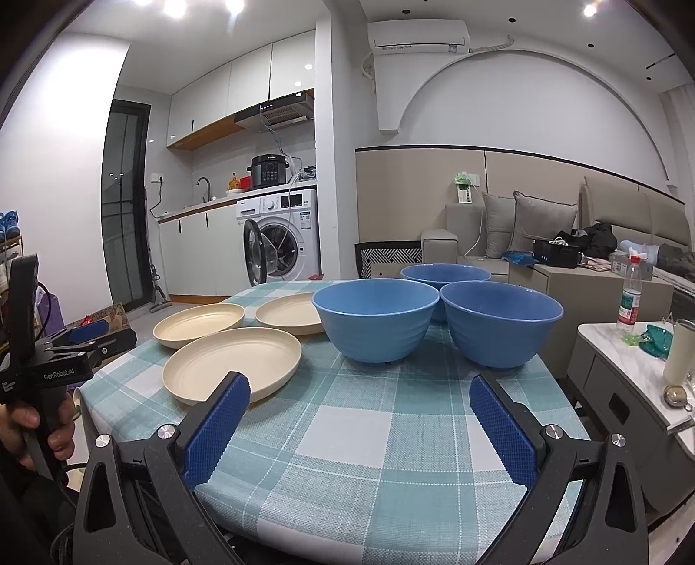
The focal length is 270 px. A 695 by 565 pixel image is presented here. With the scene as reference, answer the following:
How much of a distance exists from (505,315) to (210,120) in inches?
106.55

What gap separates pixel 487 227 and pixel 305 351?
1.690m

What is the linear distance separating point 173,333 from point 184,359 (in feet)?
0.542

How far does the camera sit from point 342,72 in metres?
1.442

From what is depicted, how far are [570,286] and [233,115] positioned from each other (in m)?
2.611

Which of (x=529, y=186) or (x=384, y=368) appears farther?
(x=529, y=186)

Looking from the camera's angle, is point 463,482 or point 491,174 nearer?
point 463,482

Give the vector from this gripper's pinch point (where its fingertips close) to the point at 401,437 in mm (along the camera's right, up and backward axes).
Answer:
(36, -86, -86)

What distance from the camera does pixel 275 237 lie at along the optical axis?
170.4 cm

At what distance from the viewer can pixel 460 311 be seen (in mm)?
277

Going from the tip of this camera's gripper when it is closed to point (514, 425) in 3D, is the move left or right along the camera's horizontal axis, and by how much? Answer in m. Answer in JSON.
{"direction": "right", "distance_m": 0.049}

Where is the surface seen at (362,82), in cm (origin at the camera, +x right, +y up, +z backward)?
(2.1, 189.6, -174.2)

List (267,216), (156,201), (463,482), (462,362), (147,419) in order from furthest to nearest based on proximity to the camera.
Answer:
(156,201)
(267,216)
(462,362)
(147,419)
(463,482)

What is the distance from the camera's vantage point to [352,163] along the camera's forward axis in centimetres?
190.0

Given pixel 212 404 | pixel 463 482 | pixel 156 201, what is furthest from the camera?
pixel 156 201

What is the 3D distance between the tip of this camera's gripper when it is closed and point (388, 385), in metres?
0.179

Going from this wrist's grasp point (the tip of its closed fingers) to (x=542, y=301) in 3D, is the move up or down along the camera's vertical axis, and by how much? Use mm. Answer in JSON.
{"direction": "up", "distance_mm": 36}

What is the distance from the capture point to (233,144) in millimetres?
2187

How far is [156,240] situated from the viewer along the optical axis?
207.3 centimetres

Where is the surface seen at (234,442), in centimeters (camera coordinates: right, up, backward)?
(-11.8, -13.3, -20.5)

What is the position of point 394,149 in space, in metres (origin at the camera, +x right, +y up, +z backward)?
(0.276, 1.204, -1.875)

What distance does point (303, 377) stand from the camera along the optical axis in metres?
0.321

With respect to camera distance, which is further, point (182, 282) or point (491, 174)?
point (182, 282)

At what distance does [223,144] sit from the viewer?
2.210m

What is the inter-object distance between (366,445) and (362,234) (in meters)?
2.053

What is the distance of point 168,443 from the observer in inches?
2.22

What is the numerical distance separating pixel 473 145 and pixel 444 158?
11.26 inches
